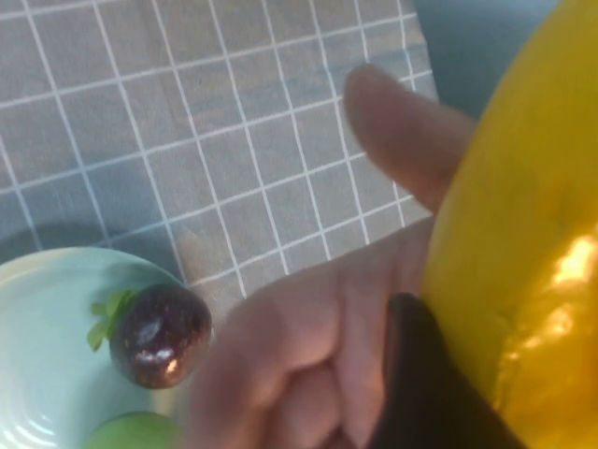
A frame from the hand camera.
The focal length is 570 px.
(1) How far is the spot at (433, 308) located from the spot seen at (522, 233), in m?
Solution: 0.020
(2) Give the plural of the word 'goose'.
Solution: The plural of 'goose' is 'geese'.
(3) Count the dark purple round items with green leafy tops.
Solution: There is one dark purple round item with a green leafy top.
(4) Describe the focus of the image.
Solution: Soft, with some blur on the hand
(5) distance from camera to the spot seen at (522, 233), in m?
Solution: 0.078
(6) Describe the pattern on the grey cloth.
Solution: The cloth has a grid of white lines.
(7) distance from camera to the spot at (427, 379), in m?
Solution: 0.081
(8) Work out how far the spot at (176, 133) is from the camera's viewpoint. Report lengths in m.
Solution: 0.387
